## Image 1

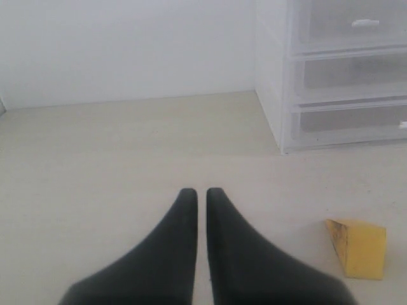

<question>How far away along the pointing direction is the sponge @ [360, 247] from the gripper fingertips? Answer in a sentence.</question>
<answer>To be level with the sponge @ [360, 247], the gripper must still advance 130mm.</answer>
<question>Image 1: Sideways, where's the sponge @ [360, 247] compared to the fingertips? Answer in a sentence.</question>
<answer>Seen from the wrist camera, the sponge @ [360, 247] is offset from the fingertips by 140mm to the right.</answer>
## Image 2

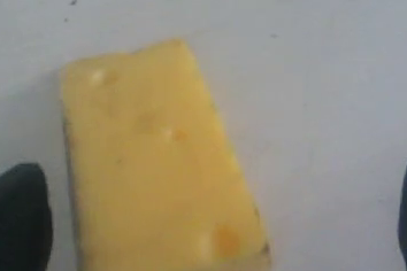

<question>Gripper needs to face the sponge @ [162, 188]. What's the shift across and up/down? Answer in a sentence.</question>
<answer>You point straight at the sponge @ [162, 188] after moving 13mm to the left and 19mm up.</answer>
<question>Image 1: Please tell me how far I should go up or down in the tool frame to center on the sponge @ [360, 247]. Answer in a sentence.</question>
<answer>Aligning the fingers with the sponge @ [360, 247], as seen in the wrist camera, takes a vertical move of 119mm down.</answer>
